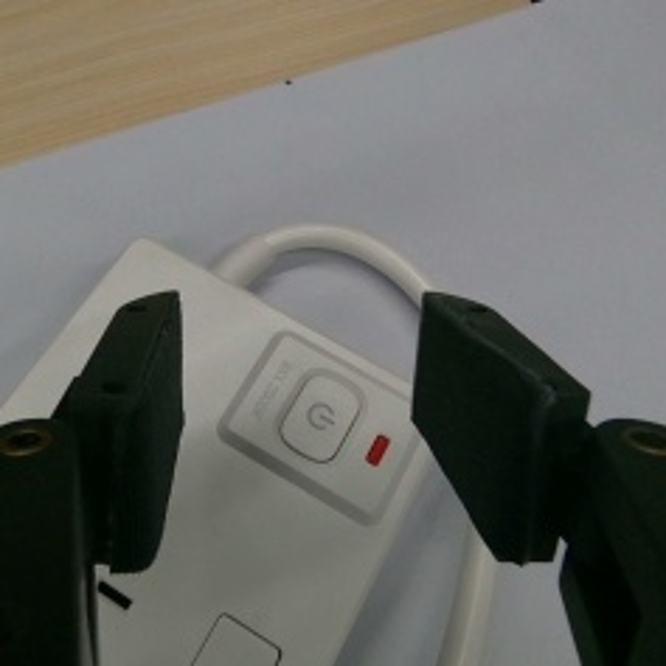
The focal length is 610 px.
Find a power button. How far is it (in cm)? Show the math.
Pixel: (321, 414)
Edges: (301, 451), (341, 380)
Apparent size = √((341 − 301)² + (451 − 380)²) = 81 px
Actual size ≈ 1.8 cm
Depth = focal length × actual size / apparent size = 610 × 1.8 / 81 = 13.6 cm
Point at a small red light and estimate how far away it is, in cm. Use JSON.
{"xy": [380, 442], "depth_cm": 12.9}
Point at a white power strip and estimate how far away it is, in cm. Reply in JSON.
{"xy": [304, 462], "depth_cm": 12.7}
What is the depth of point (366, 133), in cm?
19.3
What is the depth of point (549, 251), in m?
0.177
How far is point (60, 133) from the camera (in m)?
0.214
